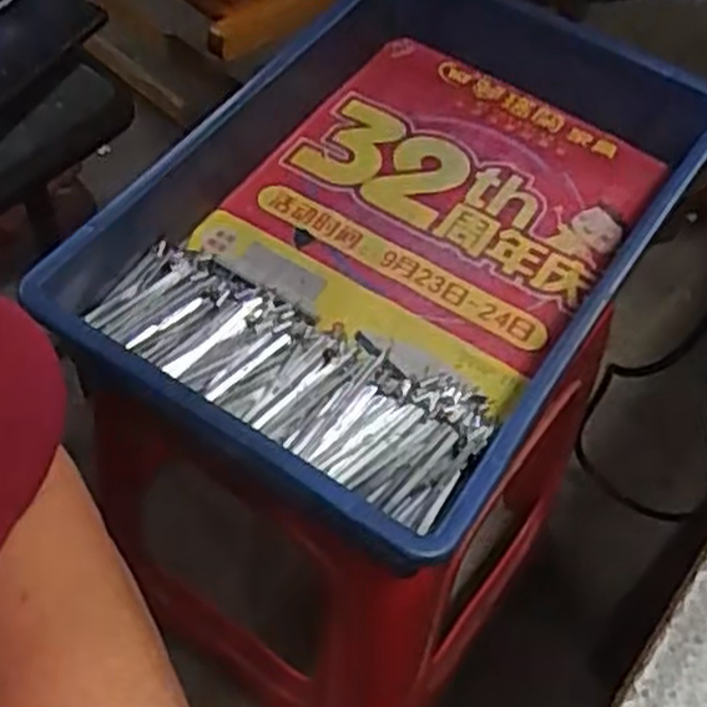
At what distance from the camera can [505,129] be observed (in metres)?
0.709

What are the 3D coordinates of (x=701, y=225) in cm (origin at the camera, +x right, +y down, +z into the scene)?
(42.1, -15.6, 115.1)

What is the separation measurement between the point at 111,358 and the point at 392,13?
0.358 metres

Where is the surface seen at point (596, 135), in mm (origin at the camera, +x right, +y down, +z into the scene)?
(181, -163, 705)

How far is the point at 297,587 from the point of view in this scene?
3.098 ft

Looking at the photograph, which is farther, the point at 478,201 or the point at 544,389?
the point at 478,201

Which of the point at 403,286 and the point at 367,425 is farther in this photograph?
the point at 403,286

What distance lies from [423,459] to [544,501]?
0.332m

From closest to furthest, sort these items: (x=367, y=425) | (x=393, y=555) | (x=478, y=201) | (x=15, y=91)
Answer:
1. (x=393, y=555)
2. (x=367, y=425)
3. (x=15, y=91)
4. (x=478, y=201)

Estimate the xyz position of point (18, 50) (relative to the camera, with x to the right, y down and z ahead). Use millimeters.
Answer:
(-221, -200, 610)

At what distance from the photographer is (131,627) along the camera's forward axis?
0.301m

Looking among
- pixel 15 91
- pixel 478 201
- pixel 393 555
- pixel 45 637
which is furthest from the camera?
pixel 478 201

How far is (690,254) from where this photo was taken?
118.5 centimetres

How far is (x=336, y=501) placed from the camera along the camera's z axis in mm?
473

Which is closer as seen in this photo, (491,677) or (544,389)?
(544,389)

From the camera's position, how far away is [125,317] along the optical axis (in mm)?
571

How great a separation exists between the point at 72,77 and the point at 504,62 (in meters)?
0.318

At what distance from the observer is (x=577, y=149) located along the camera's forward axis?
0.711 meters

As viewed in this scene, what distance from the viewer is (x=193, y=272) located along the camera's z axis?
0.582 m

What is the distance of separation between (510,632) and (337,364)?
0.474m

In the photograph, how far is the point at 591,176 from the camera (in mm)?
690

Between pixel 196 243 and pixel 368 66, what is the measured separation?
0.203 metres

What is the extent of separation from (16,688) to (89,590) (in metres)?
0.036
